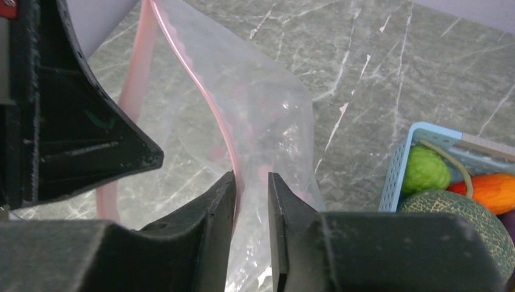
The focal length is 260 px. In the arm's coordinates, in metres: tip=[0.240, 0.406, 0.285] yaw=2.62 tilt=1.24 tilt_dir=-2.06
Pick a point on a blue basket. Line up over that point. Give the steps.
Blue basket: pixel (485, 156)
Spot straight below the gripper: (277, 221)
Gap right in the image: about 0.290 m
Gap up in the image: about 0.079 m
Image right, in the arm's axes = (cos(yaw), sin(yaw)) = (cos(2.62), sin(2.62)) = (-0.867, 0.498)
Image up, in the arm's axes = (-sin(yaw), cos(yaw)) = (-0.498, -0.867)
Move = gap right * image right + gap up * image up = 0.290 * (-0.867, 0.498) + 0.079 * (-0.498, -0.867) = (-0.291, 0.076) m
New position = tip + move = (0.240, 0.406) + (-0.291, 0.076) = (-0.051, 0.482) m
Distance to move = sqrt((-0.291)^2 + 0.076^2) = 0.301 m
Lined up already (within 0.02 m)? 0.301 >= 0.02, so no
